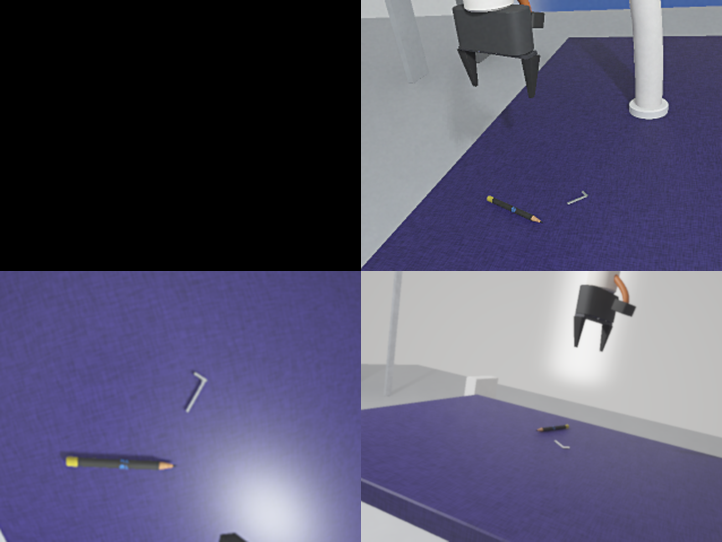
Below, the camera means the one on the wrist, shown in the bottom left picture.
> I'd like to know the distance between the hex key at column 197, row 391 and the pen at column 117, row 463. Give it in inches. A rough figure will do.
5 inches.
> Q: distance between point column 13, row 535 and point column 283, row 468, in inches? A rough figure will do.
14 inches.
> I'd like the distance from the camera to point column 57, row 478. Give it in inches. A rough figure will do.
11 inches.
> Please report the distance between the lens and the hex key at column 197, row 391. Give it in inches. A rough figure will do.
12 inches.
> Estimate the camera's range to the pen at column 117, row 463. Give it in inches. A rough figure will do.
11 inches.
> I want the one farther from the camera, point column 13, row 535 or point column 283, row 468.
Point column 283, row 468.
> How far is point column 145, row 507 from me, looking through this camera, in inches? A rough figure will do.
12 inches.
